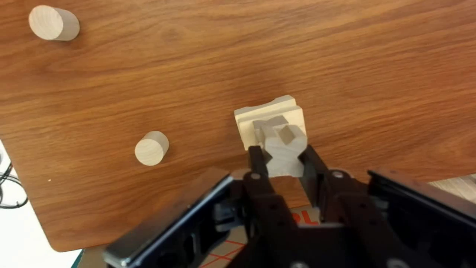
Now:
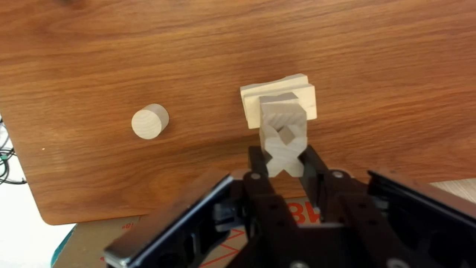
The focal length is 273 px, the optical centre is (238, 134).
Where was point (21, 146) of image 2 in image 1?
[28, 179]
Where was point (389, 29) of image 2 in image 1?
[365, 51]
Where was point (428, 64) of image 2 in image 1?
[402, 79]
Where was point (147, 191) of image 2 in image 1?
[151, 212]
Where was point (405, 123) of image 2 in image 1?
[386, 133]
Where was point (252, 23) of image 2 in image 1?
[241, 52]
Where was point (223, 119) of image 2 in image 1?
[220, 141]
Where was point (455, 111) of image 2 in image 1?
[430, 119]
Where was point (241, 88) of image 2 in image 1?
[235, 111]
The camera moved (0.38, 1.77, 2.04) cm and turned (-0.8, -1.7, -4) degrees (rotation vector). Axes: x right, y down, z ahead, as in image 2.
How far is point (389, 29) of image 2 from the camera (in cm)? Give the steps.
Same point in image 1: (365, 51)
Lens distortion: small
Without the rotation = (365, 51) rotated by (0.8, 1.7, 4) degrees = (381, 55)
Disparity in y = 55 - 29 = 26 px
Pixels from centre = 55 - 134 = -79 px
Depth = (focal length · move down - pixels from centre · move ahead) / disparity = (273 · 1.77 - (-79) · 2.04) / 26 = (483.21 - (-161.16)) / 26 = 644.37 / 26 = 24.8 cm
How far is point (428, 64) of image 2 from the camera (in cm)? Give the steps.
Same point in image 1: (402, 79)
Lens distortion: small
Without the rotation = (402, 79) rotated by (0.8, 1.7, 4) degrees = (417, 86)
Disparity in y = 86 - 64 = 22 px
Pixels from centre = 86 - 134 = -48 px
Depth = (focal length · move down - pixels from centre · move ahead) / disparity = (273 · 1.77 - (-48) · 2.04) / 22 = (483.21 - (-97.92)) / 22 = 581.13 / 22 = 26.4 cm
